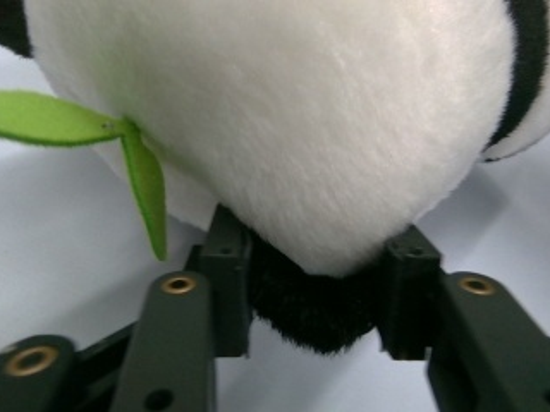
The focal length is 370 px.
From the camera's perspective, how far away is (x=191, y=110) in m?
0.091

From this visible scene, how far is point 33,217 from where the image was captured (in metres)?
0.132

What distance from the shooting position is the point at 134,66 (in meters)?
0.077

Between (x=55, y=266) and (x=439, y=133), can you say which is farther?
(x=55, y=266)

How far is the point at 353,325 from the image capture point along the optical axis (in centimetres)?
8.5

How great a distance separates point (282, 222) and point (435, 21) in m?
0.057

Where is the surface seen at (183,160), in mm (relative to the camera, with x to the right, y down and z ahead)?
(-22, -11, 87)

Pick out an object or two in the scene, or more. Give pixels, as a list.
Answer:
- green felt leaf [35,117]

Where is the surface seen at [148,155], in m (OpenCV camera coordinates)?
(-0.031, -0.013, 0.093)

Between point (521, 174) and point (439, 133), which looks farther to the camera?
point (521, 174)

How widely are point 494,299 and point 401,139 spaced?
42mm

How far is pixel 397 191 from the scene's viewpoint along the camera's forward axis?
0.261 ft

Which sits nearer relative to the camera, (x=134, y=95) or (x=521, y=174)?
(x=134, y=95)

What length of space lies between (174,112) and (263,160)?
0.024 meters

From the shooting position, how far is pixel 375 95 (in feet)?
0.281

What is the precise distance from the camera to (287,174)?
0.292 ft

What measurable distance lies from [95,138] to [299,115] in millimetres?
44

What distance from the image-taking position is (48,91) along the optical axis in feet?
0.551
